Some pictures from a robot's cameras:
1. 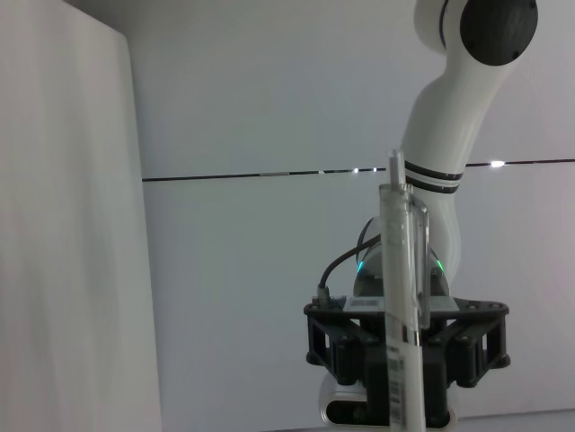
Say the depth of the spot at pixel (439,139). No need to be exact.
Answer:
Roughly 42cm.
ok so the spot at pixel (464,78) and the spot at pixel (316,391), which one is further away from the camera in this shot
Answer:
The spot at pixel (316,391) is the farther one.
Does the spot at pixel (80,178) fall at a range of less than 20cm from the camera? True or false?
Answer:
False.
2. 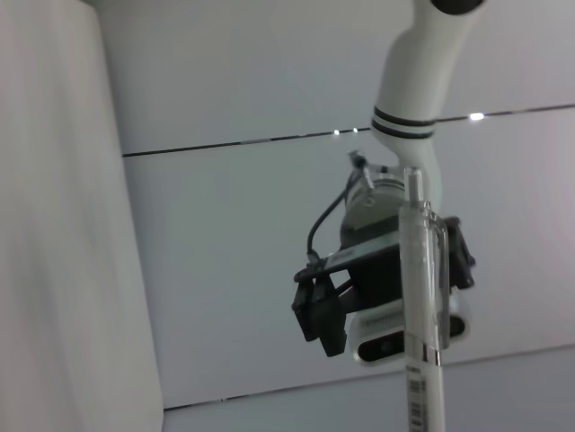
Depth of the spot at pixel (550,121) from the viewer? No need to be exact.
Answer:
It's roughly 86cm from the lens.
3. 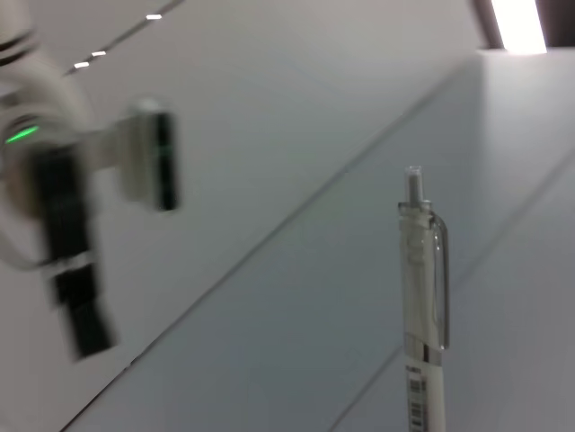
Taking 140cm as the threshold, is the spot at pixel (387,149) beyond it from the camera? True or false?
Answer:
False.
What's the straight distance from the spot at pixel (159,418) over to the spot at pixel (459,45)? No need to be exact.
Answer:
Estimated: 92cm.
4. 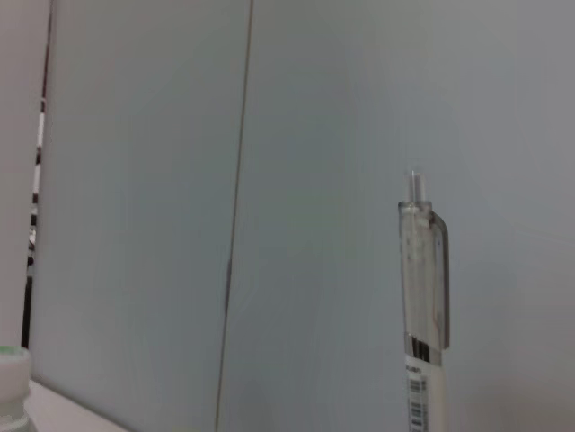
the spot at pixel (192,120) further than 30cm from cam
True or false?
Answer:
True.
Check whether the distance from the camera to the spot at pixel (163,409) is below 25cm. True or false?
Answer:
False.
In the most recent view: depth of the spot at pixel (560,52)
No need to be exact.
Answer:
It's roughly 33cm from the lens.
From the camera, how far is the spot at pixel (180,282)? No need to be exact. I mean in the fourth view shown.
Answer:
Around 57cm.
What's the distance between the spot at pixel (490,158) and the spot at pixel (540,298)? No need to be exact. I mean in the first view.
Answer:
roughly 24cm
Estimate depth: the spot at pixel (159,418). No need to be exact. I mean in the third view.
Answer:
Roughly 77cm.
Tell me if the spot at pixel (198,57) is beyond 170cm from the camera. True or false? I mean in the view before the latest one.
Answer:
False.
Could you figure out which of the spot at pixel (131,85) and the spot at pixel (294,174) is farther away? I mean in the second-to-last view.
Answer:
Farther: the spot at pixel (294,174)
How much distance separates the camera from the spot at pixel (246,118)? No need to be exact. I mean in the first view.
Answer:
That's 80cm.
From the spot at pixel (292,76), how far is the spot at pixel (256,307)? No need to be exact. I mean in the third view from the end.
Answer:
I get 36cm.
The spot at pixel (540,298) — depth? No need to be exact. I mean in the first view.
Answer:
87cm, roughly.
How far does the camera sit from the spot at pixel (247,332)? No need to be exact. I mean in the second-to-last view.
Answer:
80cm or so.
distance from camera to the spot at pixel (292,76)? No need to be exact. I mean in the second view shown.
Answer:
80cm, roughly.
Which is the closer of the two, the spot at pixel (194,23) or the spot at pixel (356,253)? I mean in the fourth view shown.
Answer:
Closer: the spot at pixel (356,253)
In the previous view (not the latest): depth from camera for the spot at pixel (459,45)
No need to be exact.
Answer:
About 116cm.
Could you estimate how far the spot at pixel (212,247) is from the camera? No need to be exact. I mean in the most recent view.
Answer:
The depth is 54cm.
